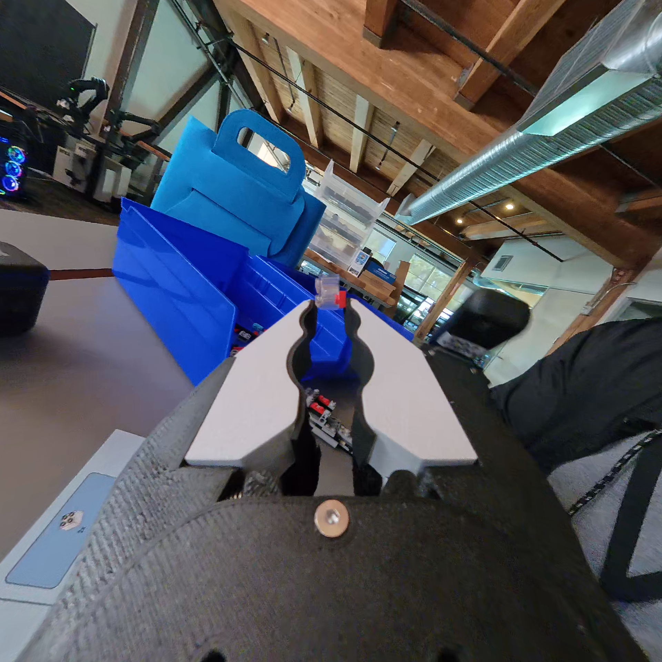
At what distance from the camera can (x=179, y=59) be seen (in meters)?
4.418

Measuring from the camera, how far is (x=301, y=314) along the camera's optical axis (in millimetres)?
119

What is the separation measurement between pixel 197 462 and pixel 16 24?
4.788 meters

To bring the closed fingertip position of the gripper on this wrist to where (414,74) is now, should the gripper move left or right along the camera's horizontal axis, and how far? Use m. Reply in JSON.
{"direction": "right", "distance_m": 0.955}

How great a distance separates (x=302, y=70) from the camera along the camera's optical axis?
14.410 ft

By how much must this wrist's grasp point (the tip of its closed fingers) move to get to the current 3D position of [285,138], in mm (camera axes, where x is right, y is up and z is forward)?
(-87, 348, 374)

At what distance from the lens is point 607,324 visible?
15.86 inches

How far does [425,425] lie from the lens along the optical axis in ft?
0.234

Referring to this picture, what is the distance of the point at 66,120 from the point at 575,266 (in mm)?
6840

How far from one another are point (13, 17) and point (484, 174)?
4717 millimetres

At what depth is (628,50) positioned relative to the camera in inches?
51.64

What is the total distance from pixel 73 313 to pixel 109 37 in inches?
210.82

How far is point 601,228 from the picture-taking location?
11.453 feet

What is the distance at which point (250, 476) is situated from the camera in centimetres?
6.0

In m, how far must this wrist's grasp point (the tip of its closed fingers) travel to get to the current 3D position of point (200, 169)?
0.576

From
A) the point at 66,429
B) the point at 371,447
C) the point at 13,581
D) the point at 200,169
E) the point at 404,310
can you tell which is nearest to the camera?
the point at 371,447

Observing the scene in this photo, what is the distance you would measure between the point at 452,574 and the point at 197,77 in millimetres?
7110

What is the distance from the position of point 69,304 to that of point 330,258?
1593mm

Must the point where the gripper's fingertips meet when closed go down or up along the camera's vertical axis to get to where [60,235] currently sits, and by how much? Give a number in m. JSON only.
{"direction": "up", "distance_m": 0.123}

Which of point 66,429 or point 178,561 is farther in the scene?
point 66,429

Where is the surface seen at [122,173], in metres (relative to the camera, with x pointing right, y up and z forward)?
(-2.663, 2.014, 3.554)

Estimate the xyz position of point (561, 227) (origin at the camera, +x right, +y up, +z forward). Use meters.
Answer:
(3.036, 1.358, 3.653)

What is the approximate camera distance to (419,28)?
9.804 ft

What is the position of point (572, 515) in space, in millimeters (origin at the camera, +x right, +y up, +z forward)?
(259, -199, 299)

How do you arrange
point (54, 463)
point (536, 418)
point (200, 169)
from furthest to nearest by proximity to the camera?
point (200, 169) > point (536, 418) > point (54, 463)

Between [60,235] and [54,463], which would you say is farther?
[60,235]
